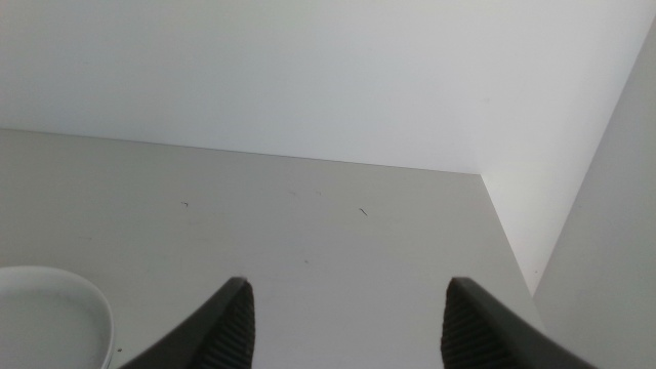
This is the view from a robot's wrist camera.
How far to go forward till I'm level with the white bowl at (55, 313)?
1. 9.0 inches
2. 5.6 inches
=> 1
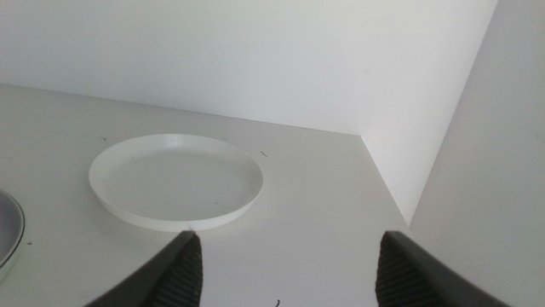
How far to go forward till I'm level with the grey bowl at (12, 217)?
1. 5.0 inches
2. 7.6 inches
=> 2
